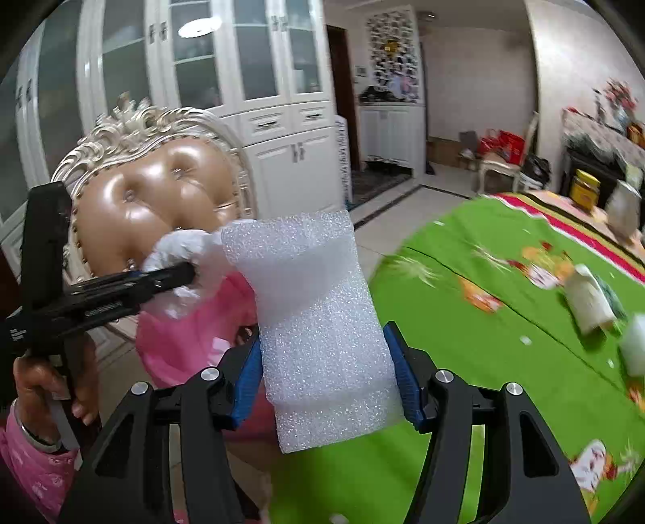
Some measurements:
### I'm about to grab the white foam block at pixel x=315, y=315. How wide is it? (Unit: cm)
I'd put it at 5.0 cm.

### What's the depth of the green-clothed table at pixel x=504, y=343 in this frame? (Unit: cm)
It's 19.2 cm away.

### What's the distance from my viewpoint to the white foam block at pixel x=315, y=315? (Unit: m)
Its depth is about 0.100 m.

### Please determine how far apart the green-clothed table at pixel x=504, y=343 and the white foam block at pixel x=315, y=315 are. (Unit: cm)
It's about 21.3 cm.

